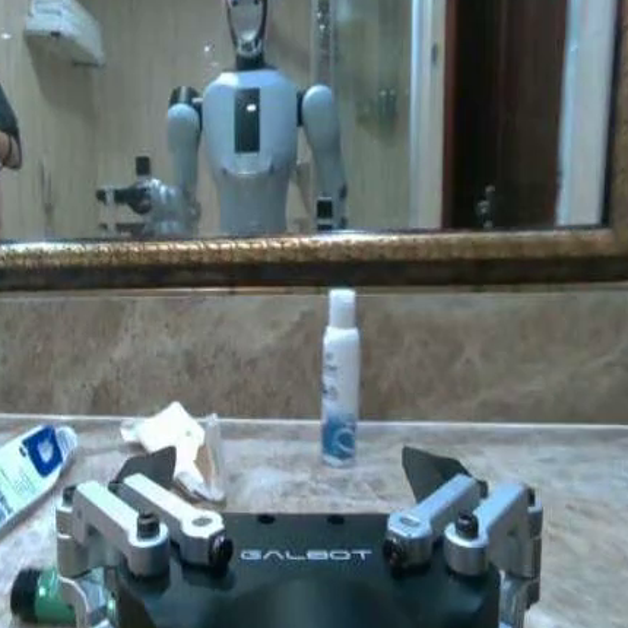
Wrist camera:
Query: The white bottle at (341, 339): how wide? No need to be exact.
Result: 38 millimeters
